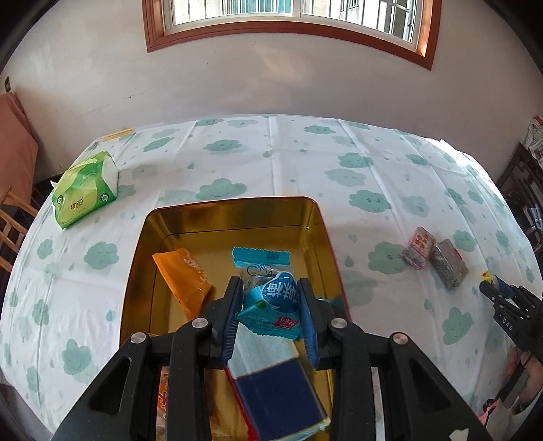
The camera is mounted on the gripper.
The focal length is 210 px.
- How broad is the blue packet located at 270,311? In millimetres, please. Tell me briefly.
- The true width of the blue packet located at 270,311 is 28 millimeters.
